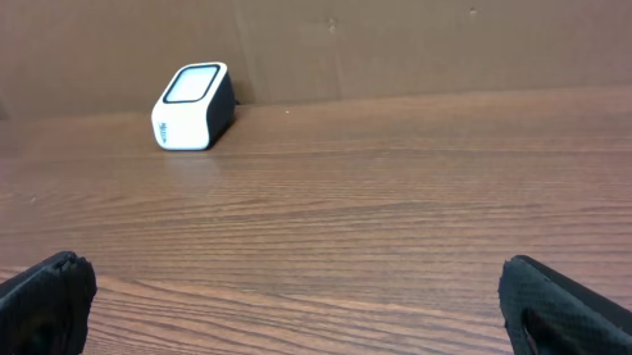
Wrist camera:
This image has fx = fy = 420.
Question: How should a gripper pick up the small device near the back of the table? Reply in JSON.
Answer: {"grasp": "by its opposite sides", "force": "gentle", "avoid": "pressing on the top panel"}

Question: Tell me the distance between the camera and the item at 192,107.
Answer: 56.7 centimetres.

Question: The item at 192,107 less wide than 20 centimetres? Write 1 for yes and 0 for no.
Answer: 1

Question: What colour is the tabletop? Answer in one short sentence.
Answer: The tabletop is brown.

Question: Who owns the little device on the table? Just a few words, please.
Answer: Can't tell from the photo.

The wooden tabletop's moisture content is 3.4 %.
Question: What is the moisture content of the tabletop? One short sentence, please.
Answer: The tabletop's moisture content is 3.4 %.

